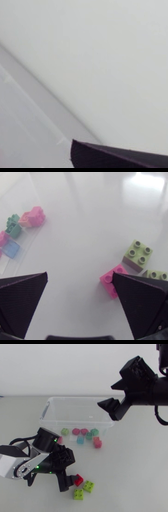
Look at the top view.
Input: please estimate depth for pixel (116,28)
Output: 61.8 cm from the camera.
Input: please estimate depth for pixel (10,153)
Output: 34.5 cm from the camera.
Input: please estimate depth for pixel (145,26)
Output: 57.9 cm from the camera.
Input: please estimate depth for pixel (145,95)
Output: 60.9 cm from the camera.
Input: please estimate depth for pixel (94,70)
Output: 66.9 cm from the camera.
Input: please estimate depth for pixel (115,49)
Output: 63.0 cm from the camera.
